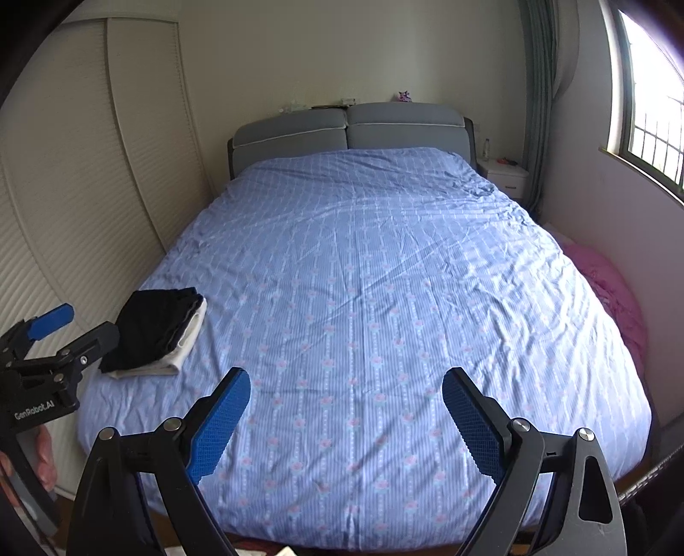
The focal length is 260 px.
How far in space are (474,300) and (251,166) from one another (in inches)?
65.31

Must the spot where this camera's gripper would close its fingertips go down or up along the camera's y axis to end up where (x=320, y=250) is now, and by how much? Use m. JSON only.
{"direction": "up", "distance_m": 0.164}

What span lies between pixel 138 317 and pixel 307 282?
517 millimetres

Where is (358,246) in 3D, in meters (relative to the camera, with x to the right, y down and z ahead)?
(0.043, -0.143, 0.840)

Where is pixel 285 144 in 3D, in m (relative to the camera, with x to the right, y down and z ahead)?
(-0.428, -1.040, 1.630)

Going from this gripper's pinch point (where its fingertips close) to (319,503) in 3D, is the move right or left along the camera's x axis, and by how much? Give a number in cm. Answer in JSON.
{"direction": "left", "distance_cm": 4.6}

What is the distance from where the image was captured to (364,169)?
135.3cm

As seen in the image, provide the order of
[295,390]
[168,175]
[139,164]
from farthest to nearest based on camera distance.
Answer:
[168,175], [139,164], [295,390]

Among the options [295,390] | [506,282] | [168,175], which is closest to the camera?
[295,390]

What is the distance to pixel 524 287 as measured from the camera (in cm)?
63.7

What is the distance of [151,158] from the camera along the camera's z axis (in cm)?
131.5

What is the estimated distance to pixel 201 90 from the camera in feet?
4.982

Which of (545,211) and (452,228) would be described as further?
(545,211)

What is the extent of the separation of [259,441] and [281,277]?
0.470 metres

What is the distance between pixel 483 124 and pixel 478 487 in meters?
2.428

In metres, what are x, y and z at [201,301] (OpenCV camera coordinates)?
(-0.388, 0.029, 0.632)

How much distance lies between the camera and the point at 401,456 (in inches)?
15.03

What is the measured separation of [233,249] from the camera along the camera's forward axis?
0.920 metres

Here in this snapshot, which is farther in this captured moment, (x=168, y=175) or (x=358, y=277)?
(x=168, y=175)

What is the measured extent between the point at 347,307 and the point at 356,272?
0.449ft

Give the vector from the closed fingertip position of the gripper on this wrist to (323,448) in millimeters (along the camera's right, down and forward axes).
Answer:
(-40, 243, 277)

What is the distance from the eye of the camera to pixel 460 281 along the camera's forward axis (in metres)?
0.679

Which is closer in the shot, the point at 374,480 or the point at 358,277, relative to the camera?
the point at 374,480

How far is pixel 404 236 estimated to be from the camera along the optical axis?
86.7cm

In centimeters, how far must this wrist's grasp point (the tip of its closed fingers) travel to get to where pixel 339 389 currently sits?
39.4

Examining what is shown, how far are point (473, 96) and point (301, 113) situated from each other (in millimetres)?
1416

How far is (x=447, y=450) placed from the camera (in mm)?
377
